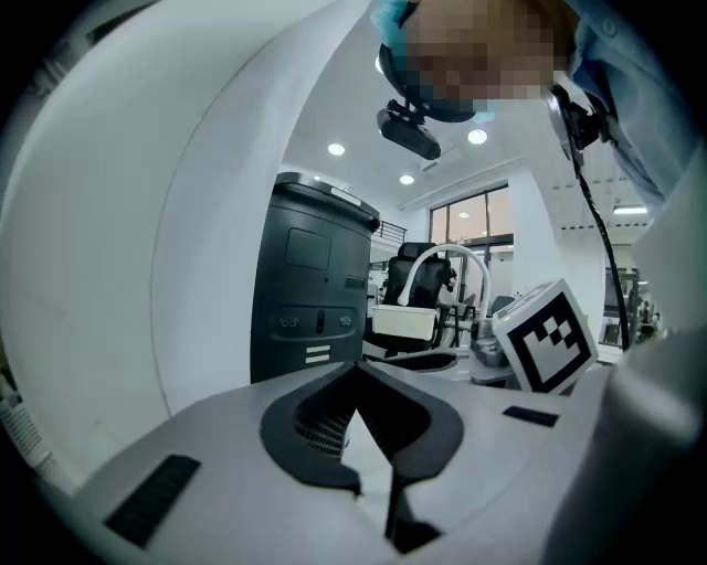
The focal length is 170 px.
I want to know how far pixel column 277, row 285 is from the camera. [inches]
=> The camera is 18.7 in from pixel column 277, row 285.
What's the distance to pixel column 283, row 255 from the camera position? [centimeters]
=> Approximately 48.1 cm.
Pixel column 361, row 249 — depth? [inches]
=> It's 26.6 in away.
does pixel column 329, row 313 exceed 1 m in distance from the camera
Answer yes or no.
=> No.
